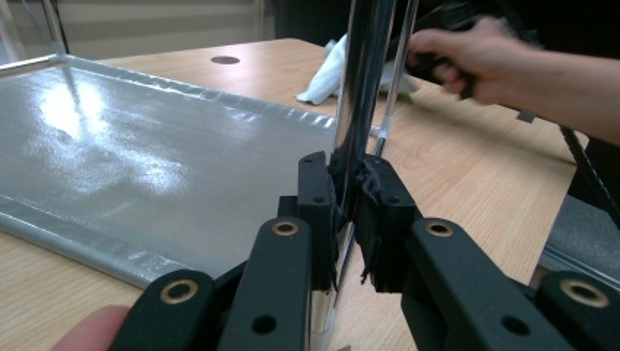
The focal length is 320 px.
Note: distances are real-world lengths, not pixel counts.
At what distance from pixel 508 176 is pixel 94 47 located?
166.0 centimetres

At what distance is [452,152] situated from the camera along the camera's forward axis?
1.161 feet

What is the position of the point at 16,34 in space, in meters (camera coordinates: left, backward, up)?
(1.105, -1.191, 0.533)

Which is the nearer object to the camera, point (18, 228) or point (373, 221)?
point (373, 221)

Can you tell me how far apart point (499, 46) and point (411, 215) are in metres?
0.34

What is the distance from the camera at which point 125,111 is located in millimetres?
348

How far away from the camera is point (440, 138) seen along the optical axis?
15.04 inches

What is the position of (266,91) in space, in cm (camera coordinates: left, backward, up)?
(6.1, -44.6, 11.8)

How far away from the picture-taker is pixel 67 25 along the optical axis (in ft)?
4.21

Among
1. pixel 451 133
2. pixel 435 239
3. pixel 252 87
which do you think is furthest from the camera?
pixel 252 87

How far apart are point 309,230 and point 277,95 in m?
0.38

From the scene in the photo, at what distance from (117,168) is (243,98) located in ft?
0.62

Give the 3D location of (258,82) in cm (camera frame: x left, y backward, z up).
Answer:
(7.7, -47.2, 13.8)

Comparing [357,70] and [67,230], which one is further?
[67,230]

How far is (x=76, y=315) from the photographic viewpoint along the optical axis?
16.1cm

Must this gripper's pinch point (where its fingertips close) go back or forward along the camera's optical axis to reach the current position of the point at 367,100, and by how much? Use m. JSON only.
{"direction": "back", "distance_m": 0.027}

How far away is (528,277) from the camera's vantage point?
215mm

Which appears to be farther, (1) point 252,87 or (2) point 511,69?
(1) point 252,87

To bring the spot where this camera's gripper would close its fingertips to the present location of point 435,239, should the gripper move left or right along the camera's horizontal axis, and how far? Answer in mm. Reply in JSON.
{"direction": "right", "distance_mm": 18}

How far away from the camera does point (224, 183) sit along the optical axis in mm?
263

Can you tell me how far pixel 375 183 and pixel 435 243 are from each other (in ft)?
0.09

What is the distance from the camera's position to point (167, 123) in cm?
33.8

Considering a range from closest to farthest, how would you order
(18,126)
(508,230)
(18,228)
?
(18,228) → (508,230) → (18,126)

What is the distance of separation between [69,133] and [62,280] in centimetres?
18.3

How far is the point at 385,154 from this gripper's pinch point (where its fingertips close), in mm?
236

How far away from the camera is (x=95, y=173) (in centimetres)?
25.6

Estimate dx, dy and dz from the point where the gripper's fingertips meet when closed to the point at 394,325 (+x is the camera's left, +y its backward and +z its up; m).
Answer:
(-0.036, -0.062, -0.080)
